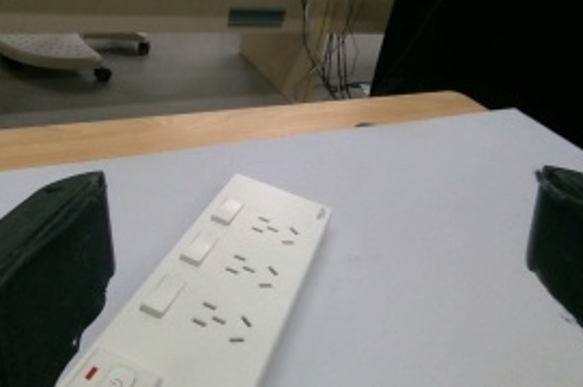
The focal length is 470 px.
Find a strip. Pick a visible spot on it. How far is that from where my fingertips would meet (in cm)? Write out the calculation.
Where the fingertips would meet: pixel (311, 192), depth ~ 11.4 cm
Strip: pixel (218, 291), depth ~ 28.2 cm
Ahead = object depth - fingertip depth = 28.2 - 11.4 = 16.8 cm
Right of the fingertips ~ -4.2 cm
Down from the fingertips ~ 7.1 cm
Distance = sqrt(ahead**2 + right**2 + down**2) = sqrt(16.8**2 + (-4.2)**2 + 7.1**2) = 18.7 cm
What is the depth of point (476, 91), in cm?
136.5
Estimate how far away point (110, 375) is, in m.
0.226
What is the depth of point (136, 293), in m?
0.271
